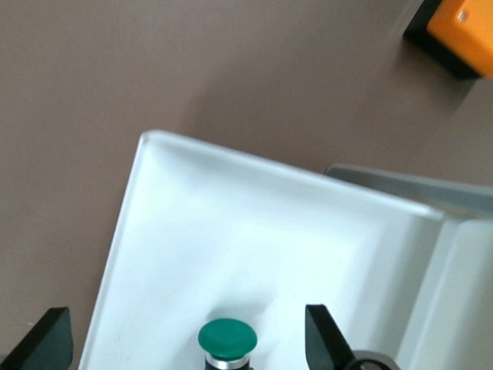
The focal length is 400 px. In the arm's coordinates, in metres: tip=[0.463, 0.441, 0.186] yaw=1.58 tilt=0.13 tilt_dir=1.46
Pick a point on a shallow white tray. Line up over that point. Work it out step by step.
Shallow white tray: at (212, 229)
Going straight down, the gripper lands at: (175, 235)
Offset right in the picture ≈ 0.025 m
Offset up in the picture ≈ 0.002 m
Picture right, in the arm's axes = (cos(yaw), sin(yaw)) = (cos(1.58), sin(1.58)) = (-0.009, 1.000)
Picture up, in the arm's axes = (-sin(yaw), cos(yaw)) = (-1.000, -0.009)
Move = offset right × picture right + offset up × picture up = 0.025 × (-0.009, 1.000) + 0.002 × (-1.000, -0.009) = (-0.002, 0.025) m
New position = tip + move = (0.463, 0.441) + (-0.002, 0.025) = (0.461, 0.466) m
Distance to move = √((-0.002)² + 0.025²) = 0.025 m
Lined up to begin with (within 0.02 m)? 0.025 ≥ 0.02, so no
